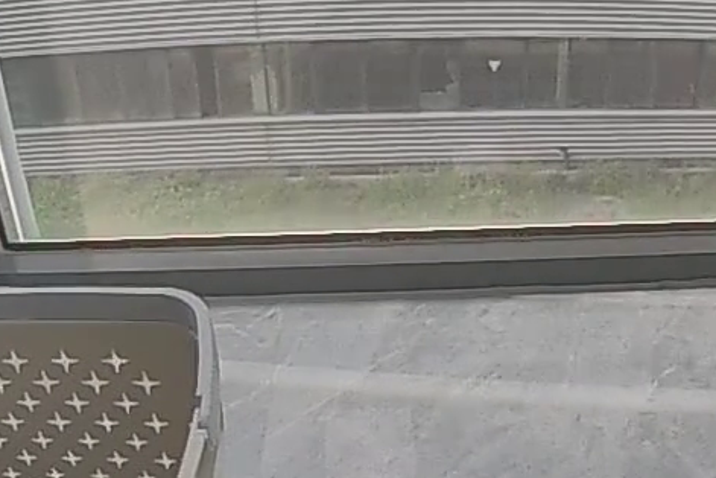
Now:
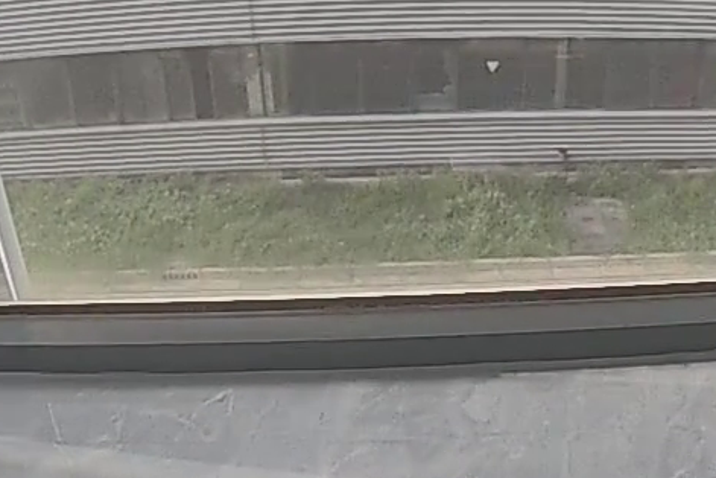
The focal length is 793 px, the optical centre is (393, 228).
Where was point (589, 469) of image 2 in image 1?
[590, 368]
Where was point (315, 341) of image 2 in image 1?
[352, 267]
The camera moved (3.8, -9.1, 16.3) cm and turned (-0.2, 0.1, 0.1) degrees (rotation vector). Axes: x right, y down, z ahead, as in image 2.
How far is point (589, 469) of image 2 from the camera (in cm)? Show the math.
Match in image 1: (590, 368)
Lens distortion: too large to triangulate
Depth by eye ≈ 86.1 cm
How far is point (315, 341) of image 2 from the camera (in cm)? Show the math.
Match in image 1: (352, 267)
Lens distortion: small
With the camera's turn undone = (352, 267) rotated by (0.2, -0.1, -0.1) degrees = (351, 264)
Disparity in y = 264 - 341 = -77 px
Pixels from centre = 264 - 228 = 36 px
Depth = (focal length × move down - pixels from centre × move ahead) / disparity = (793 × (-9.1) - 36 × 16.3) / (-77) = (-7216.3 - 586.8) / (-77) = -7803.1 / (-77) = 101.3 cm
